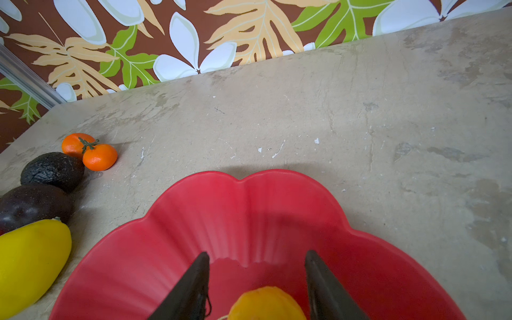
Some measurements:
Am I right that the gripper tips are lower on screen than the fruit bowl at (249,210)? yes
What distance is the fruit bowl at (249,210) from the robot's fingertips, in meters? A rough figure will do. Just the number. 0.06
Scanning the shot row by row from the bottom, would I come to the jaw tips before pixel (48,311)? no
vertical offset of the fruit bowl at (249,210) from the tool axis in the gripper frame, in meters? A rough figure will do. down: 0.02
